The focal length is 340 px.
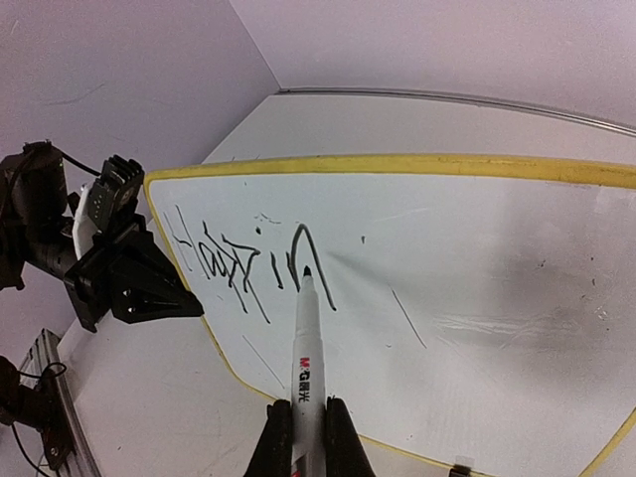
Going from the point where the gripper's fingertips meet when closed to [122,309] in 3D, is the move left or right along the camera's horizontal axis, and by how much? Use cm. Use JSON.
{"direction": "left", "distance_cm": 16.1}

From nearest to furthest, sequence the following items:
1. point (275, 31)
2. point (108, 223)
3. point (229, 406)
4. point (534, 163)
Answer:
point (534, 163), point (108, 223), point (229, 406), point (275, 31)

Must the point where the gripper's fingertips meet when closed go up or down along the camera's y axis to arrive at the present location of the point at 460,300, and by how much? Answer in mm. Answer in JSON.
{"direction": "up", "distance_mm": 28}

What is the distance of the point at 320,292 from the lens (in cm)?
16.7

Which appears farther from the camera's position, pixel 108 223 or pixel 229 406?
pixel 229 406

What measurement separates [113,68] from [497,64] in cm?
63.1

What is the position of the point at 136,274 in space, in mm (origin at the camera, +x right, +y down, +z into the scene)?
(-134, 27, 242)

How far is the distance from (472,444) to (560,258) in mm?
139

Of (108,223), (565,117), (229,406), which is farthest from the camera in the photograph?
(565,117)

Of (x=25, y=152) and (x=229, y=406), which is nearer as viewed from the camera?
(x=25, y=152)

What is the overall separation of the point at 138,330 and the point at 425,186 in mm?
468

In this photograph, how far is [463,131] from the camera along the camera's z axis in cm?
40.5

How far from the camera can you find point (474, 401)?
0.481ft

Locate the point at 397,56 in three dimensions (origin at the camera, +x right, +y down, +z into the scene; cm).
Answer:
(14.3, -30.4, 50.0)

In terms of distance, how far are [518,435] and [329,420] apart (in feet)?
0.448

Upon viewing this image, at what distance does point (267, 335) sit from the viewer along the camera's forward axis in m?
0.220

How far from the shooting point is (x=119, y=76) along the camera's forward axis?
1.669ft

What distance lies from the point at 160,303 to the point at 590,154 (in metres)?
0.478

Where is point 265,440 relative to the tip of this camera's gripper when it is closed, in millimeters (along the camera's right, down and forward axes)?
(-13, -4, -23)

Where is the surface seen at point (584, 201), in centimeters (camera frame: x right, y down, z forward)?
(8.1, -1.1, 7.8)

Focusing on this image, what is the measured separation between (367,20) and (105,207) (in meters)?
0.487

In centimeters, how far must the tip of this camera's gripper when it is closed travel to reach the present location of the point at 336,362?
10.1

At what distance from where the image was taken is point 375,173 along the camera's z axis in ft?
0.385

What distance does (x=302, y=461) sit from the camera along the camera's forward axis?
7.3cm

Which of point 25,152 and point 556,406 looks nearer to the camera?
point 556,406

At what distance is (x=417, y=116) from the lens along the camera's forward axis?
46.2 cm

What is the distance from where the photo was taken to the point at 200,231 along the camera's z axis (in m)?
0.201
